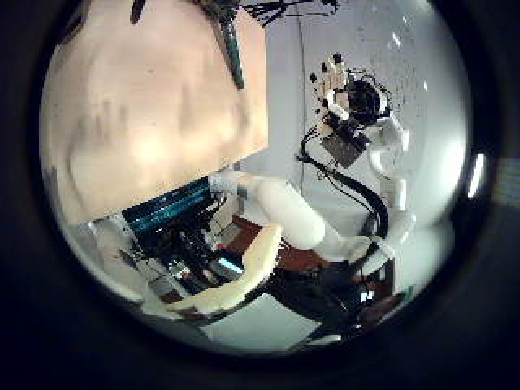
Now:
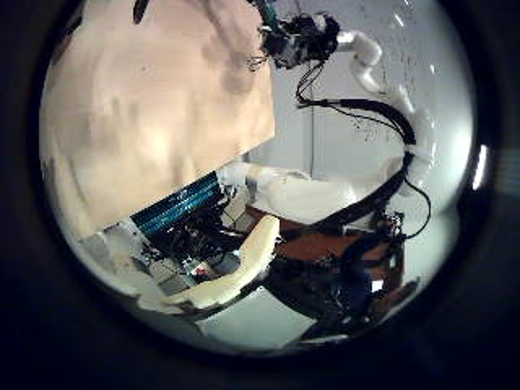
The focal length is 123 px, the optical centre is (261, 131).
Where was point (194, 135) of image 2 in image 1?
[187, 141]
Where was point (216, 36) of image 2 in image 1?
[213, 44]
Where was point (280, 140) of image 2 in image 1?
[272, 150]
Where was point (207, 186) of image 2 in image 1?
[197, 190]
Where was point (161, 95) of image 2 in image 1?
[160, 100]
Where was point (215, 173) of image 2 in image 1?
[207, 178]
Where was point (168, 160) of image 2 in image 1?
[161, 162]
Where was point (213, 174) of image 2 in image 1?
[205, 179]
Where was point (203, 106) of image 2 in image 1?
[199, 113]
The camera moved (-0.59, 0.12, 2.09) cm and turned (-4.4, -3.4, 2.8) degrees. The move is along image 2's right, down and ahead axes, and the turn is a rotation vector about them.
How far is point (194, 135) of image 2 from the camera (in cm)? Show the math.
Match in image 1: (187, 141)
Lens distortion: too large to triangulate
Depth ≈ 31.4 cm
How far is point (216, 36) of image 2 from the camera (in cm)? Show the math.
Match in image 1: (213, 44)
Lens distortion: too large to triangulate
Depth ≈ 34.7 cm
